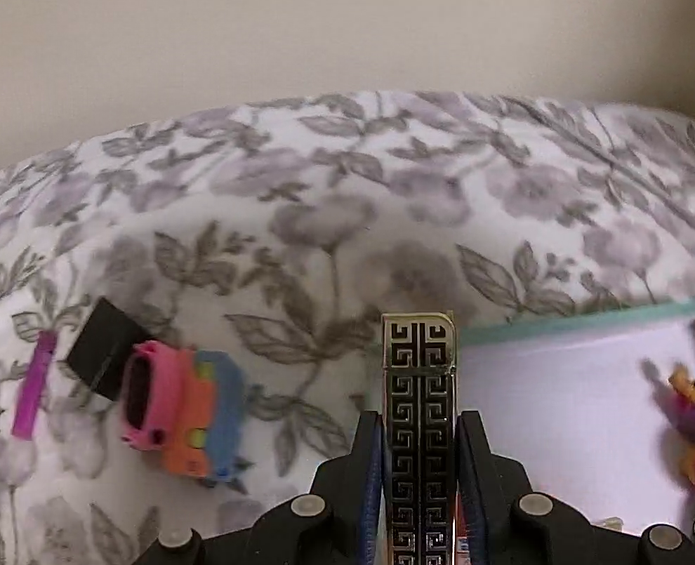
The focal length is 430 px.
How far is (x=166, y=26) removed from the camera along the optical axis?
1.062 ft

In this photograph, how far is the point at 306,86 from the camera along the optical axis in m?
0.38

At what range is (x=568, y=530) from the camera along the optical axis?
0.202 ft

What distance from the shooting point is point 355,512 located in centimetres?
7.5

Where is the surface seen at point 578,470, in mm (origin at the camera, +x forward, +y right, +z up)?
(188, 119, -99)

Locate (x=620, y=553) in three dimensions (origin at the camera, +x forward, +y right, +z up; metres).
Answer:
(0.056, 0.049, -0.050)

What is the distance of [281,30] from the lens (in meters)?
0.34

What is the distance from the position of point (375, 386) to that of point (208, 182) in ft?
0.69

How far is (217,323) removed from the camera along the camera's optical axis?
261mm

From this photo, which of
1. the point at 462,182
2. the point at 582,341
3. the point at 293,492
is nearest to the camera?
the point at 293,492

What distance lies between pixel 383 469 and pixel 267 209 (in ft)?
0.76

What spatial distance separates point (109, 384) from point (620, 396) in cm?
30.3

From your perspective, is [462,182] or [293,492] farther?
[462,182]

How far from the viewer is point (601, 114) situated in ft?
1.14

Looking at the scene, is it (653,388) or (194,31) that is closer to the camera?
(653,388)

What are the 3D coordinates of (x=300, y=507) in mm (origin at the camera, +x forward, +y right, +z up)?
(76, -10, -44)

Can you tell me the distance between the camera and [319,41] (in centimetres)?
34.5

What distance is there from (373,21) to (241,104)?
0.14m

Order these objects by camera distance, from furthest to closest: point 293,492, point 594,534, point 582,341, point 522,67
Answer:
point 522,67
point 582,341
point 293,492
point 594,534

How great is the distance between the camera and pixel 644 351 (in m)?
0.22

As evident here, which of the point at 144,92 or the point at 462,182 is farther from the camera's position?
the point at 144,92

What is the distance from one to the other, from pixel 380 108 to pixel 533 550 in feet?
1.18

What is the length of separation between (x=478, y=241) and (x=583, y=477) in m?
0.16
